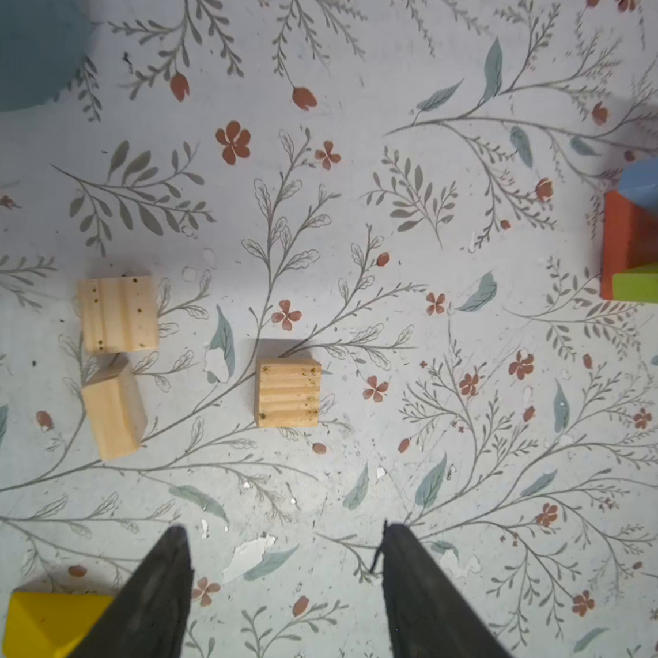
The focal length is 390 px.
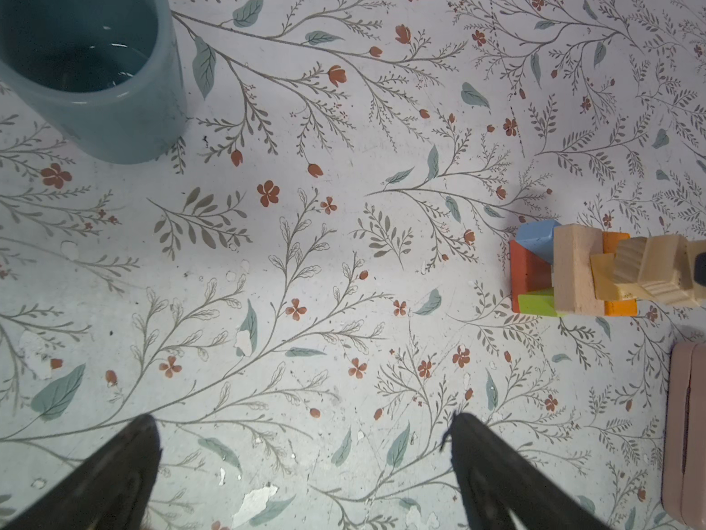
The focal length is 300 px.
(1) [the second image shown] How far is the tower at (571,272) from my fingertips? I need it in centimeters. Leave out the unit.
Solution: 22.3
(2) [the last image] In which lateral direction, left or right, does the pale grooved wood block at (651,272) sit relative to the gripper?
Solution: right
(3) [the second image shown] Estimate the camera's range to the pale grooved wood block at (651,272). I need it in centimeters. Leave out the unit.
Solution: 17.9
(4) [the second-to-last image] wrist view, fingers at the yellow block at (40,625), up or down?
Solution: down
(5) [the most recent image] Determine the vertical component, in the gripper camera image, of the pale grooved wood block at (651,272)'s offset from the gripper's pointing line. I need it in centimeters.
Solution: up 0.1
